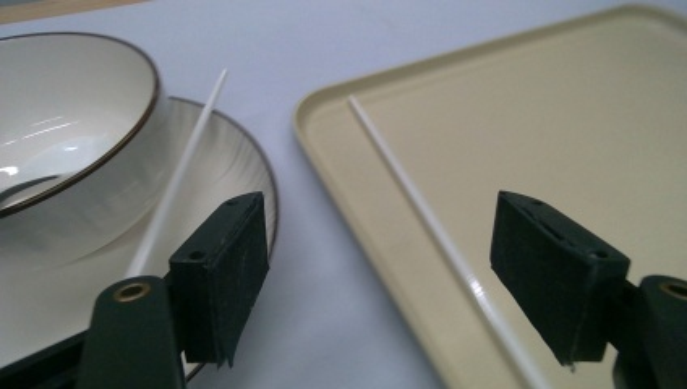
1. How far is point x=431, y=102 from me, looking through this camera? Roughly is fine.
Approximately 252mm.
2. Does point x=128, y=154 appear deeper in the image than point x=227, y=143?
No.
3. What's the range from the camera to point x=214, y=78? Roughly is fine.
Approximately 266mm.
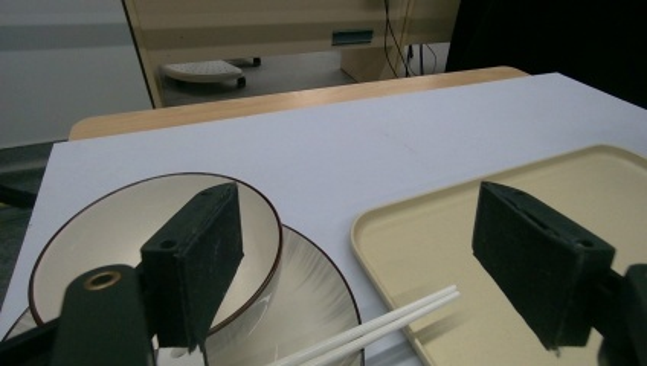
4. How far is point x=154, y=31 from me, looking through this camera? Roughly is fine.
Approximately 1152mm.
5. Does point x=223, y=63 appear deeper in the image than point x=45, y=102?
Yes.
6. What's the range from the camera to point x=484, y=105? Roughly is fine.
Approximately 487mm.
